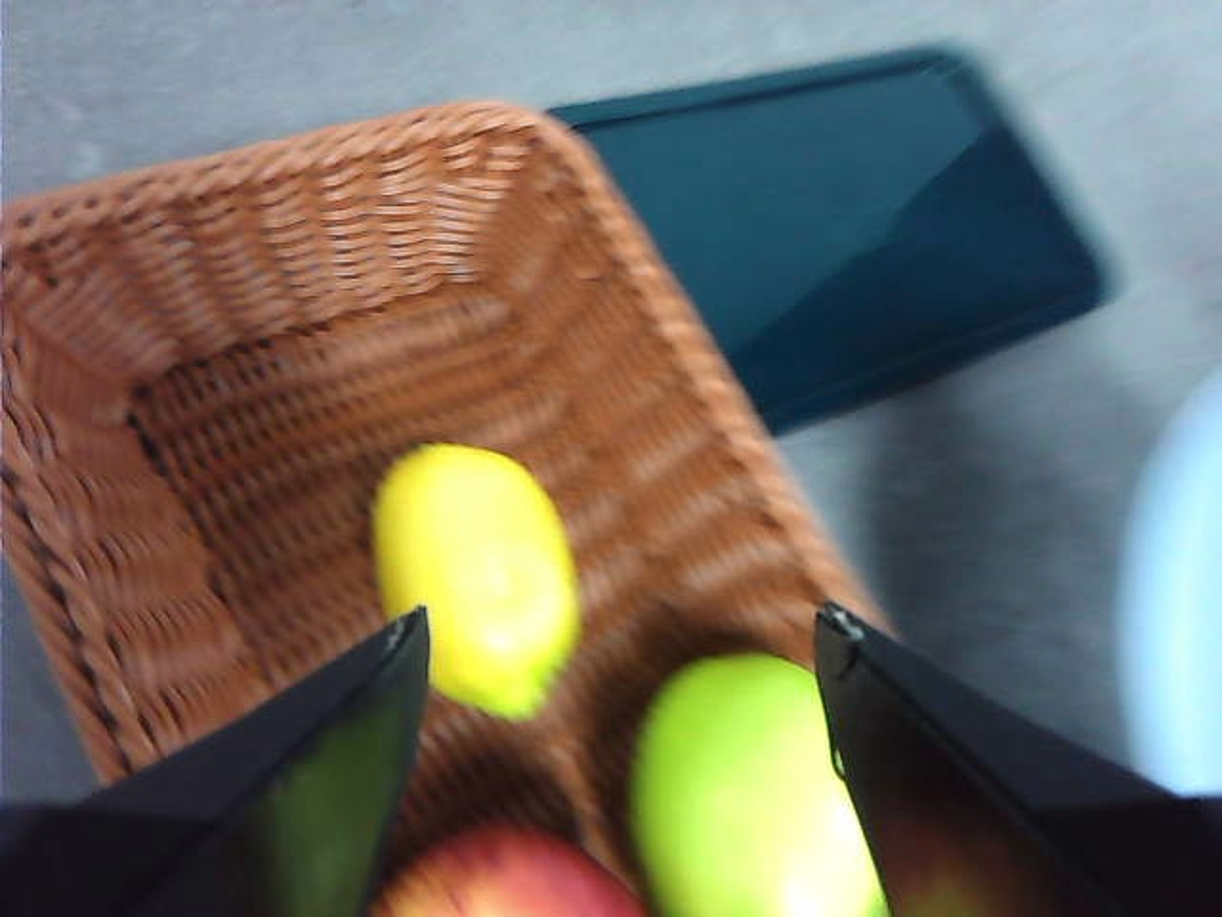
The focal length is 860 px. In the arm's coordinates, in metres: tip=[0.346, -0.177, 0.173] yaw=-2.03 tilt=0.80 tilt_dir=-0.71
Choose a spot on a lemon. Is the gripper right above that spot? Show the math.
Lemon: pixel (476, 574)
Where the gripper would land: (500, 738)
Error right in the picture ≈ -0.015 m
Error up in the picture ≈ 0.037 m
Picture right, in the arm's axes = (cos(yaw), sin(yaw)) = (cos(-2.03), sin(-2.03)) = (-0.443, -0.896)
Picture up, in the arm's axes = (-sin(yaw), cos(yaw)) = (0.896, -0.443)
Move = error right × picture right + error up × picture up = -0.015 × (-0.443, -0.896) + 0.037 × (0.896, -0.443) = (0.040, -0.003) m
Target = tip + move = (0.346, -0.177) + (0.040, -0.003) = (0.386, -0.180) m
Distance to move = √(0.040² + (-0.003)²) = 0.040 m
Lined up (within 0.02 m)? 0.040 ≥ 0.02, so no
